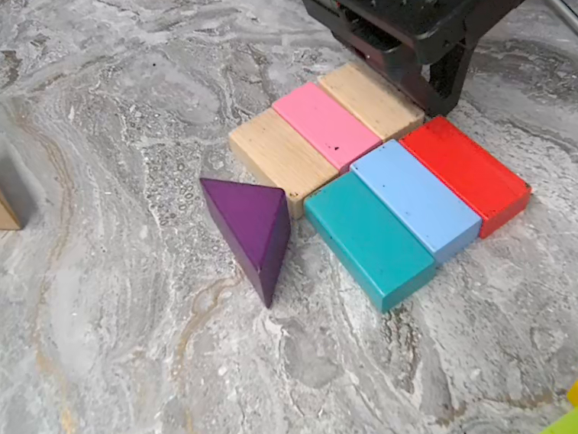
Operator: How much does the flat rectangle measure along its longest side? I need it in centimetres. Format: JSON
Robot: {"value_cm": 6.2}
Operator: Could you estimate how far the purple wedge is from the camera? I need it in centimetres. Format: JSON
Robot: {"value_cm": 21.6}
